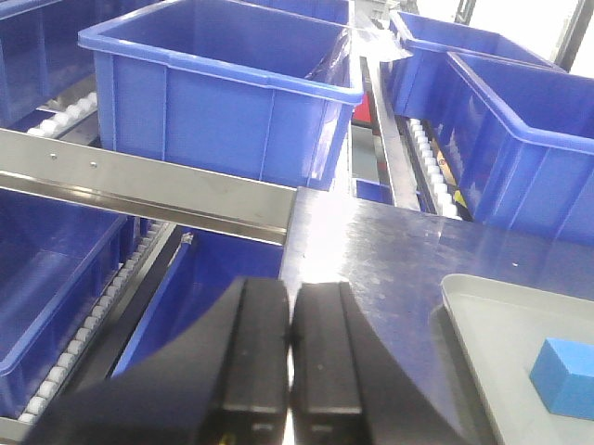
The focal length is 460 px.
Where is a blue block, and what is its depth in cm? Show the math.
Location: (565, 375)
Edge pixels: (561, 339), (561, 414)
Size in the image = 414 − 339 = 75 px
Real size ≈ 4.8 cm
Distance = focal length × real size / size in the image = 460 × 4.8 / 75 = 29.4 cm
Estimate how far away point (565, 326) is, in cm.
40.2
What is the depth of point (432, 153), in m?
0.844
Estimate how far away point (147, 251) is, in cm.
131.3
